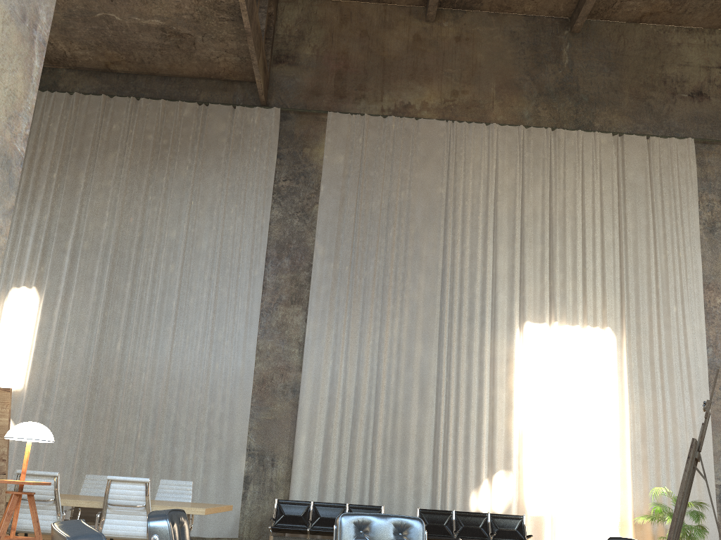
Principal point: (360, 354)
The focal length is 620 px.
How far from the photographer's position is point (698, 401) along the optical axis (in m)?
11.7

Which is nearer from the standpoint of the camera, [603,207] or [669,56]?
[603,207]

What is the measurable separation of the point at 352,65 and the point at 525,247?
17.9 feet

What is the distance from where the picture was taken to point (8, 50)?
3.68 m

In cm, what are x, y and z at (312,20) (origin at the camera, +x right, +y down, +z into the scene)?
(-104, -727, 1350)

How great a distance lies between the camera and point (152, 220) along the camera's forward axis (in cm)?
1218

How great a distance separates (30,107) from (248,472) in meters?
8.29

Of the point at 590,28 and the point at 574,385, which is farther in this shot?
the point at 590,28

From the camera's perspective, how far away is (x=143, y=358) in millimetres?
11603

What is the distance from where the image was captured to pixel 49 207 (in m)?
12.2

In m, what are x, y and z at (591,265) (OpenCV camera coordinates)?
(4.58, -1.75, 12.26)

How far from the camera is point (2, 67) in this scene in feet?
11.9

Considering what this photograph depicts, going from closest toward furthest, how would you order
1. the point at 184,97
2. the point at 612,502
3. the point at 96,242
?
the point at 612,502 < the point at 96,242 < the point at 184,97

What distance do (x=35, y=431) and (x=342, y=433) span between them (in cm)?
819

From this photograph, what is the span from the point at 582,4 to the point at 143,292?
1078 cm

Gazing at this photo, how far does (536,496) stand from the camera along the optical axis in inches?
442

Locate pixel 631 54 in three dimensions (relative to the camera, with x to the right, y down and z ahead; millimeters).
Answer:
(5933, -6547, 13526)

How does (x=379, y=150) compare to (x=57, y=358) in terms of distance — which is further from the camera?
(x=379, y=150)

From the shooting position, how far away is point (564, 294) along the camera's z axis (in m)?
12.1

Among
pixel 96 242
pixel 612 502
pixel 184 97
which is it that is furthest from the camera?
pixel 184 97

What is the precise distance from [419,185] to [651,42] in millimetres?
6326

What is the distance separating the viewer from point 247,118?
12769 mm

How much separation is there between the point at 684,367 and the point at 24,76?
11.7 metres
